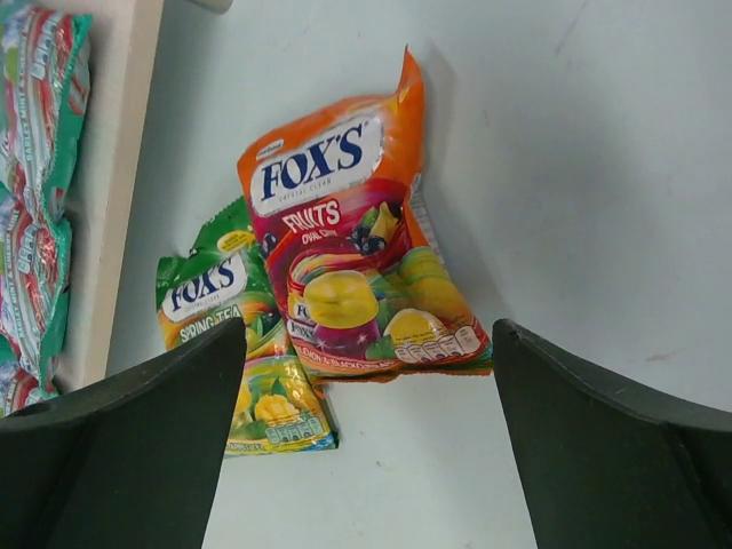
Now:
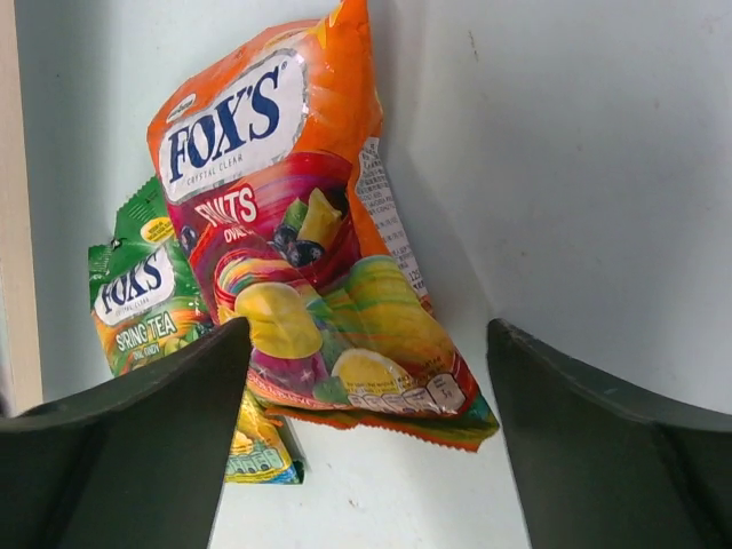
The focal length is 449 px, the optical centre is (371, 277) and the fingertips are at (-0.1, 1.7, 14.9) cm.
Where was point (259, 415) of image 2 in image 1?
[306, 388]
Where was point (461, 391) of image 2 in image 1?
[478, 339]
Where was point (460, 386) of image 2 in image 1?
[477, 335]
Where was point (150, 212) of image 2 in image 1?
[229, 226]
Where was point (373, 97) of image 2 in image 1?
[422, 147]
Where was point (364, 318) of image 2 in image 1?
[411, 290]
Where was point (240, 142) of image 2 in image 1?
[329, 171]
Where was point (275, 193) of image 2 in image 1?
[355, 204]
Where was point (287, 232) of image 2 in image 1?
[362, 230]
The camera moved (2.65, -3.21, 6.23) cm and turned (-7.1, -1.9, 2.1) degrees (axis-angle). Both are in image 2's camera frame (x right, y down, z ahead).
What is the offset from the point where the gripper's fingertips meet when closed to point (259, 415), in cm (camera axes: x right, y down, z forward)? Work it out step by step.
Same point in image 1: (306, 388)
Lens distortion: small
With the camera's turn undone = (306, 388) rotated by (7.1, 1.9, -2.1) degrees = (325, 332)
Disparity in y = 332 - 415 = -83 px
Pixels from centre = 332 - 277 = 55 px
Depth = (focal length × move down - pixels from centre × move ahead) / disparity = (449 × (-3.21) - 55 × 6.23) / (-83) = (-1441.29 - 342.65) / (-83) = -1783.94 / (-83) = 21.5 cm
Right of the camera = (x - centre x) × depth / focal length = (259 - 371) × 21.5 / 449 = -5.4 cm
Down from the camera = (y - centre y) × depth / focal length = (415 - 277) × 21.5 / 449 = 6.6 cm
From the fingertips = (right, down, depth) - fingertips = (-5.4, 6.6, 21.5) - (-0.1, 1.7, 14.9) = (-5.3, 4.9, 6.6) cm
Is that point where the fingertips would close? no
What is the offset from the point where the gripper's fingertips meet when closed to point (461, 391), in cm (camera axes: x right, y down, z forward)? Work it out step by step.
Same point in image 1: (478, 339)
Lens distortion: small
With the camera's turn undone = (478, 339) rotated by (7.1, 1.9, -2.1) degrees = (494, 279)
Disparity in y = 279 - 391 = -112 px
Pixels from centre = 279 - 277 = 2 px
Depth = (focal length × move down - pixels from centre × move ahead) / disparity = (449 × (-3.21) - 2 × 6.23) / (-112) = (-1441.29 - 12.46) / (-112) = -1453.75 / (-112) = 13.0 cm
Right of the camera = (x - centre x) × depth / focal length = (461 - 371) × 13.0 / 449 = 2.6 cm
Down from the camera = (y - centre y) × depth / focal length = (391 - 277) × 13.0 / 449 = 3.3 cm
From the fingertips = (right, down, depth) - fingertips = (2.6, 3.3, 13.0) - (-0.1, 1.7, 14.9) = (2.7, 1.6, -1.9) cm
Is that point where the fingertips would close? maybe
